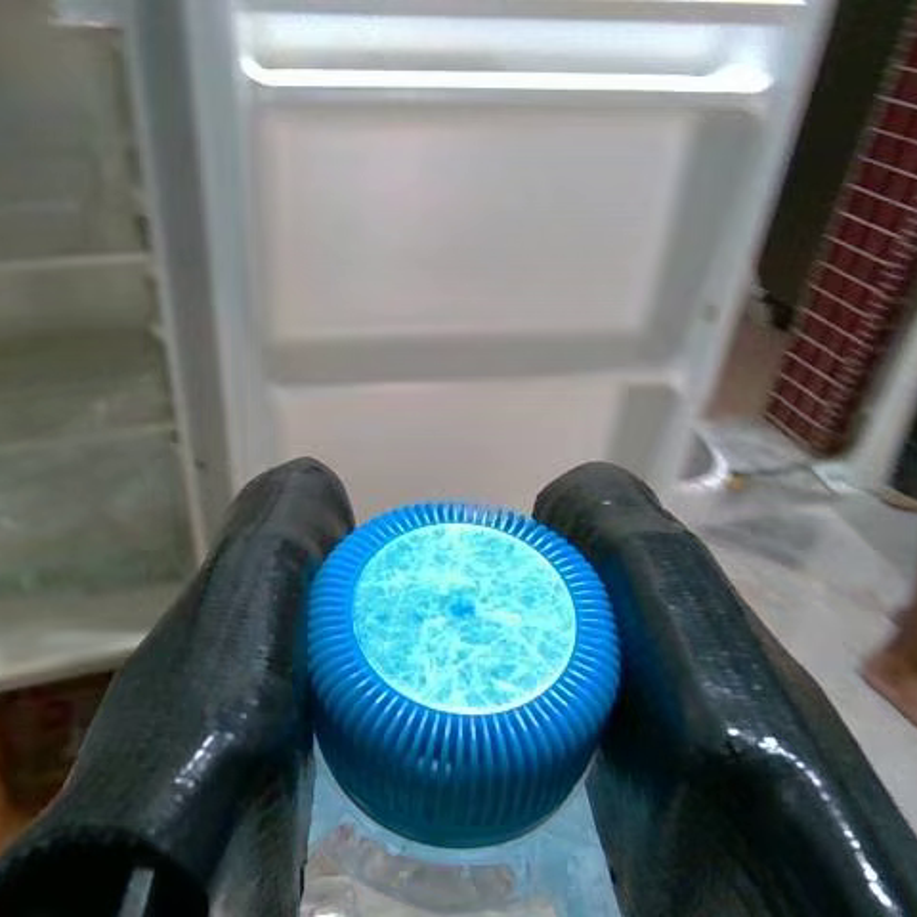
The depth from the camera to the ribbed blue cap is 6.8 cm.
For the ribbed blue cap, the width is 2.7 cm.
